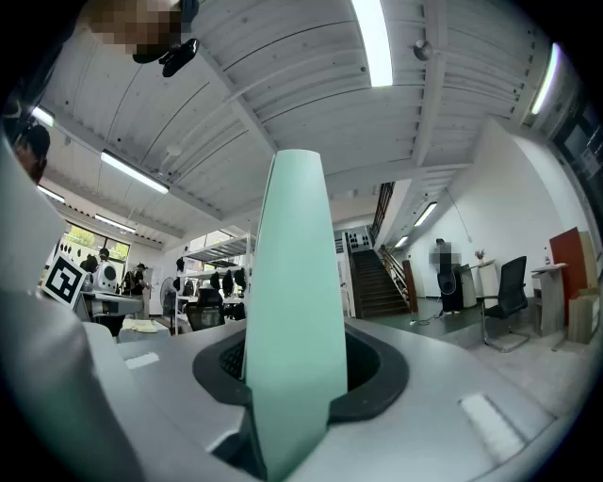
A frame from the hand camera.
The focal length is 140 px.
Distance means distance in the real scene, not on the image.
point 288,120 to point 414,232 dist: 480 cm
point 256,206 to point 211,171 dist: 101 cm
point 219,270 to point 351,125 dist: 262 cm
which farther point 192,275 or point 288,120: point 192,275
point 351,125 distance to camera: 142 cm
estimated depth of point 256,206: 262 cm
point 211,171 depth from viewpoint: 187 cm
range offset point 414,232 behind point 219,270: 214 cm
